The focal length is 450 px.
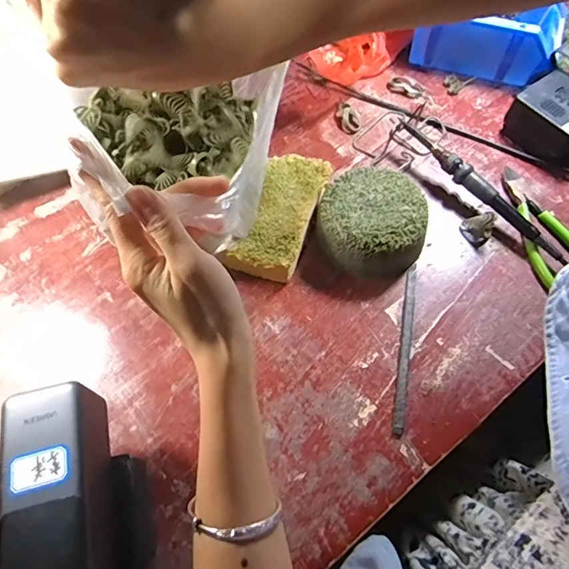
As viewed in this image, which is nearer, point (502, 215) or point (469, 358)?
point (469, 358)

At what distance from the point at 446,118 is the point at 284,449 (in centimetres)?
42.3

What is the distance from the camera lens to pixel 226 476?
0.26 meters

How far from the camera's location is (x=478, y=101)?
1.824 ft

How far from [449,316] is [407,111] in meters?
0.27

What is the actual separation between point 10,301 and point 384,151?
1.396 ft

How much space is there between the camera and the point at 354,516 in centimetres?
35.2

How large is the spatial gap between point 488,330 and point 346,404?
5.94 inches

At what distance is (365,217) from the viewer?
1.404 feet

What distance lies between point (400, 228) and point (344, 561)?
11.04 inches

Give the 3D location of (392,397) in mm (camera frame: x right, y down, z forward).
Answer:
(93, 98, 393)

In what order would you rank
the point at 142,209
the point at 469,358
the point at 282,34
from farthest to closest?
the point at 469,358, the point at 142,209, the point at 282,34

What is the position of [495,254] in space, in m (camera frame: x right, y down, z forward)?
(0.212, -0.030, 0.456)

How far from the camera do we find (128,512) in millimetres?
317

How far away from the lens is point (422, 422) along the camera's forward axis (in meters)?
0.38

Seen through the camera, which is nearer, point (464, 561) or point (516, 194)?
point (464, 561)

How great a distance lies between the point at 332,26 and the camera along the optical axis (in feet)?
0.67

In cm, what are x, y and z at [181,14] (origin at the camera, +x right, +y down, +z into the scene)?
(-4.9, -12.9, 21.6)

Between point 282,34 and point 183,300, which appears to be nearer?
point 282,34

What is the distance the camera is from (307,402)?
395mm

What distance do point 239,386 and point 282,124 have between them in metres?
0.38

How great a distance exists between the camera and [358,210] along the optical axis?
0.43 metres

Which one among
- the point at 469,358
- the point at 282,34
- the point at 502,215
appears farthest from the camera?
the point at 502,215
